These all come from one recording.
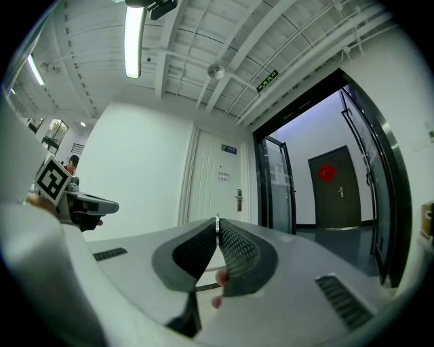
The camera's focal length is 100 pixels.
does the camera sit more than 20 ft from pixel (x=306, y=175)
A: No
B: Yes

A: No

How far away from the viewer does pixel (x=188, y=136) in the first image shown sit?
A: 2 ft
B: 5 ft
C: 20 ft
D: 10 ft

B: 5 ft

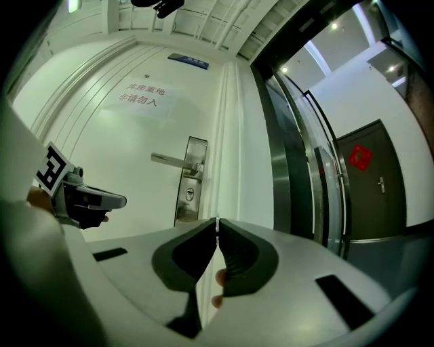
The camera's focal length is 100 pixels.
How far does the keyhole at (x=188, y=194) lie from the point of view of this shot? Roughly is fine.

1 ft.

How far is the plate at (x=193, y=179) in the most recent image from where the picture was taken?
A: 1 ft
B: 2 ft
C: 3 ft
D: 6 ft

A: 1 ft

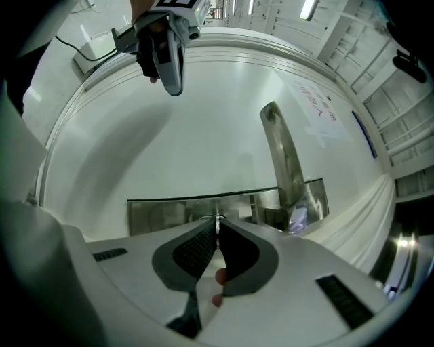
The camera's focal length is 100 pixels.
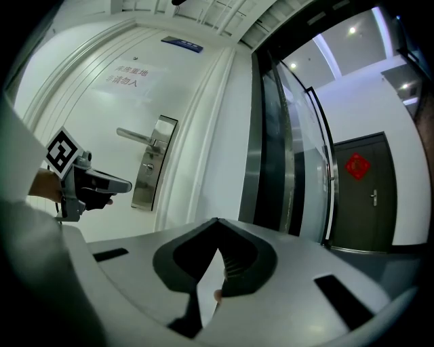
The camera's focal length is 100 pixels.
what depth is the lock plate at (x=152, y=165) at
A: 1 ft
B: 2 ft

A: 1 ft

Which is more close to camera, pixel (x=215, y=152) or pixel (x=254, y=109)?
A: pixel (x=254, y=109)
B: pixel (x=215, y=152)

B: pixel (x=215, y=152)

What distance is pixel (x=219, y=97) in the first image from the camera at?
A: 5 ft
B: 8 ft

A: 5 ft

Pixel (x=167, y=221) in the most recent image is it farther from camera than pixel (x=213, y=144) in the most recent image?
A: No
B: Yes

A: No

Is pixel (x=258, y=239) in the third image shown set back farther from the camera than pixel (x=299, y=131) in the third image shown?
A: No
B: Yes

A: No

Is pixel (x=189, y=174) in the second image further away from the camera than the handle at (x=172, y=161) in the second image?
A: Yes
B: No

A: Yes

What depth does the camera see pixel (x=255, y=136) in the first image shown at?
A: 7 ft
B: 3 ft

A: 7 ft

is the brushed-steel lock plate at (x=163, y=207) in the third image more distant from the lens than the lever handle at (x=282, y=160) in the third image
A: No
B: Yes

B: Yes

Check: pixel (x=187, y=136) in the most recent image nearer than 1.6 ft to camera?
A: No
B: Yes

B: Yes

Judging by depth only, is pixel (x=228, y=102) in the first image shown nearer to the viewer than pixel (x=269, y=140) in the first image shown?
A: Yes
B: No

A: Yes

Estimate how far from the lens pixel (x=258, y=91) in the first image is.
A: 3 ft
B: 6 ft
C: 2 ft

A: 3 ft

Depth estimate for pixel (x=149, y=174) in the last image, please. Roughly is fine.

1 ft.

